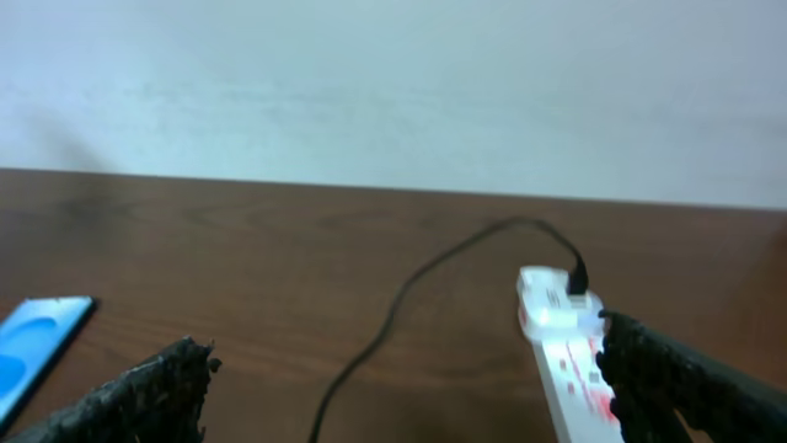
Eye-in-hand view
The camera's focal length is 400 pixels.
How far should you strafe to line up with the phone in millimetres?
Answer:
340 mm left.
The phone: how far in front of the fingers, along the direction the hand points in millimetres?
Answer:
Roughly 230 mm.
